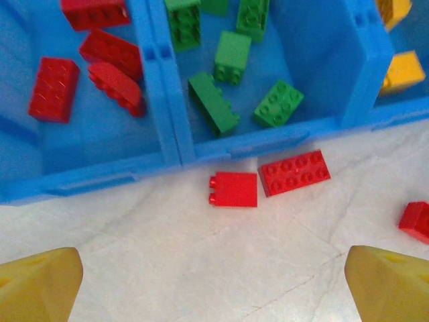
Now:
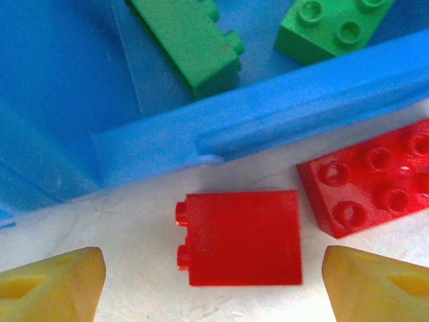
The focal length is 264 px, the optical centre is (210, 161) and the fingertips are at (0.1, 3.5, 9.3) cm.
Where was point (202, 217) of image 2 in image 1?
[221, 181]
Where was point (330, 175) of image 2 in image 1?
[270, 171]
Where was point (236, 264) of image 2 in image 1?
[233, 199]
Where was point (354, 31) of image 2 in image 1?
[280, 118]
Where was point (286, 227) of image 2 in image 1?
[252, 186]
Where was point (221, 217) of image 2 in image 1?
[228, 181]
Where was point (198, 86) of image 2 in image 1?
[223, 132]
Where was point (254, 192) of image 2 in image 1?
[241, 172]
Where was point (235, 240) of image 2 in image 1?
[233, 190]
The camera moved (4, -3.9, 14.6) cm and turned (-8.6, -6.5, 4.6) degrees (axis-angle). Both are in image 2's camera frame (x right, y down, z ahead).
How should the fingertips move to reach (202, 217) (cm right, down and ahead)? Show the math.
Match in image 1: (221, 181)
Lens distortion: small
Without the rotation = (221, 181) rotated by (8.6, 6.5, -4.6) degrees = (251, 139)
Disparity in y = 139 - 217 = -78 px
Pixels from centre = 139 - 161 = -22 px
Depth = (focal length * move down - pixels from centre * move ahead) / disparity = (264 * (-3.9) - (-22) * 14.6) / (-78) = (-1029.6 - (-321.2)) / (-78) = -708.4 / (-78) = 9.1 cm
Right of the camera = (x - centre x) * depth / focal length = (202 - 210) * 9.1 / 264 = -0.3 cm
Down from the camera = (y - centre y) * depth / focal length = (217 - 161) * 9.1 / 264 = 1.9 cm
Offset = (right, down, depth) - fingertips = (-0.3, 1.9, 9.1) - (0.1, 3.5, 9.3) = (-0.4, -1.6, -0.2) cm
Is that point where the fingertips would close? maybe
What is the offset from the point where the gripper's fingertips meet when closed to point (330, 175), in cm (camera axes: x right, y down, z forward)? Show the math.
Match in image 1: (270, 171)
Lens distortion: small
Without the rotation = (270, 171) rotated by (8.6, 6.5, -4.6) degrees = (302, 125)
Disparity in y = 125 - 175 = -50 px
Pixels from centre = 125 - 161 = -36 px
Depth = (focal length * move down - pixels from centre * move ahead) / disparity = (264 * (-3.9) - (-36) * 14.6) / (-50) = (-1029.6 - (-525.6)) / (-50) = -504 / (-50) = 10.1 cm
Right of the camera = (x - centre x) * depth / focal length = (330 - 210) * 10.1 / 264 = 4.6 cm
Down from the camera = (y - centre y) * depth / focal length = (175 - 161) * 10.1 / 264 = 0.5 cm
Offset = (right, down, depth) - fingertips = (4.6, 0.5, 10.1) - (0.1, 3.5, 9.3) = (4.5, -3.0, 0.8) cm
Is that point where the fingertips would close? no
